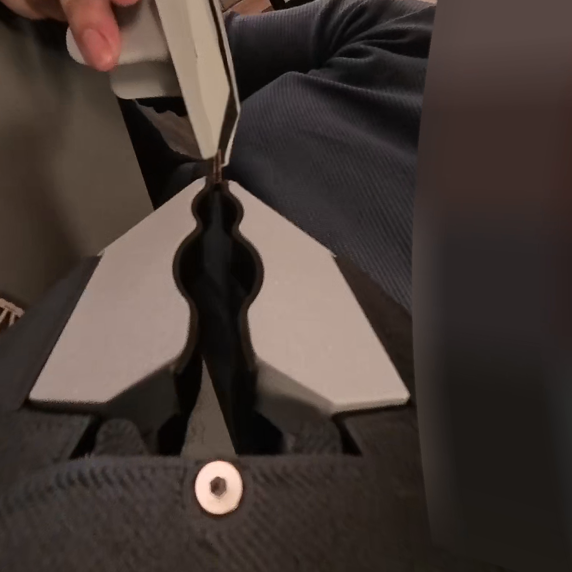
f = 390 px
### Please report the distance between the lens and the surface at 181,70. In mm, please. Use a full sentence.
The surface at 181,70 has a depth from the camera of 123 mm.

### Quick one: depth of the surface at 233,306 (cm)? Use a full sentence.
The surface at 233,306 has a depth from the camera of 27.6 cm.

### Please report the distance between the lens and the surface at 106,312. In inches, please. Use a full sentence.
The surface at 106,312 is at a depth of 3.0 in.

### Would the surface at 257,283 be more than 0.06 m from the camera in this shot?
Yes

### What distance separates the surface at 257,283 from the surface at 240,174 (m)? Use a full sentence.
The actual distance between the surface at 257,283 and the surface at 240,174 is close to 0.220 m.

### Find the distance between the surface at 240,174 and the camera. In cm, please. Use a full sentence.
The surface at 240,174 sits 29.7 cm from the camera.

